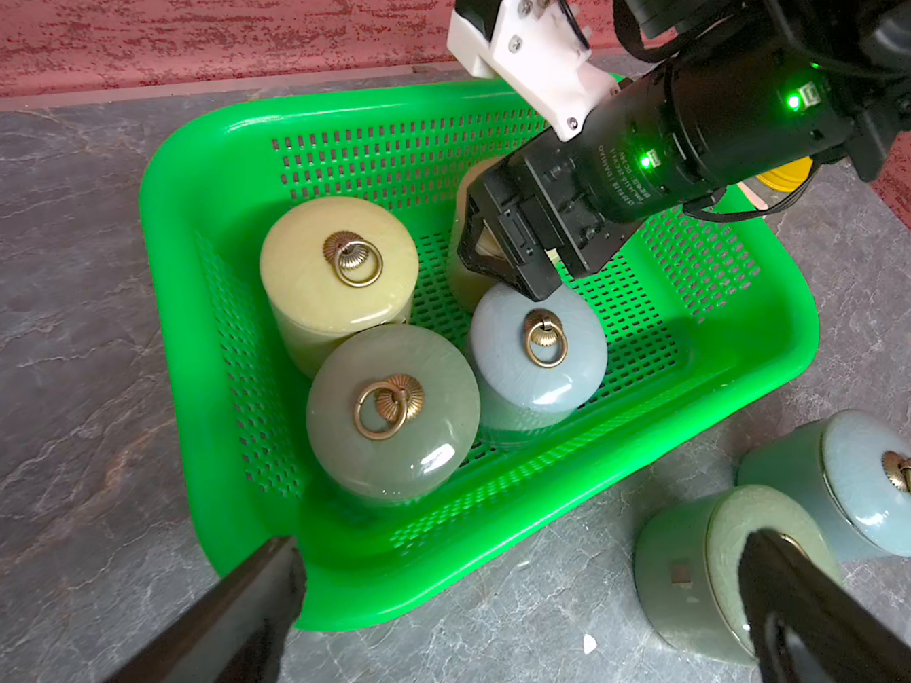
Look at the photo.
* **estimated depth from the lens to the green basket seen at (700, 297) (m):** 0.387
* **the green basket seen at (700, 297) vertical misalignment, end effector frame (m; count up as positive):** -0.088
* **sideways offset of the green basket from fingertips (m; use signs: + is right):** +0.151
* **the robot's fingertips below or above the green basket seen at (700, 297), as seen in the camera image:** below
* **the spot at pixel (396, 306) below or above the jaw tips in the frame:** above
